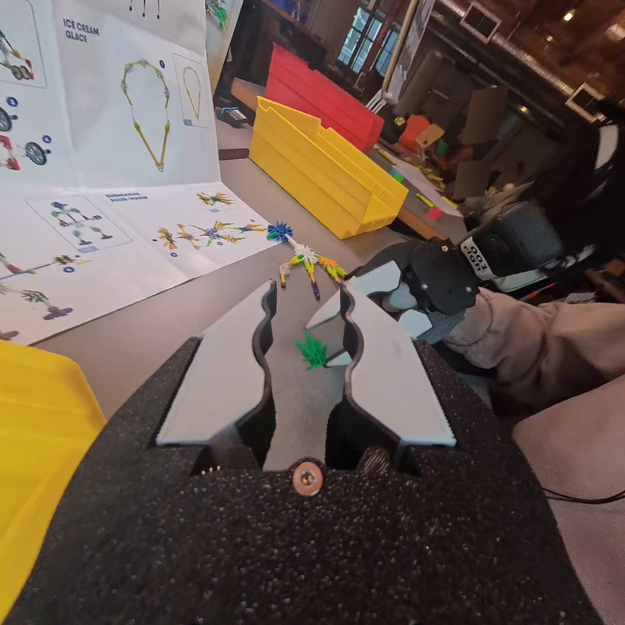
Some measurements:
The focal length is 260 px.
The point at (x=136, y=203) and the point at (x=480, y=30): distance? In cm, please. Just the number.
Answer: 706.5
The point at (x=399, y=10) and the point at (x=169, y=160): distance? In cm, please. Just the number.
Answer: 577.5
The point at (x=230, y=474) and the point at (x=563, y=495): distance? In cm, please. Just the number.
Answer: 32.8
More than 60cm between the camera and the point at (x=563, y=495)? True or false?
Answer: false
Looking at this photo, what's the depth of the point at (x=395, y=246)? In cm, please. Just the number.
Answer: 24.6
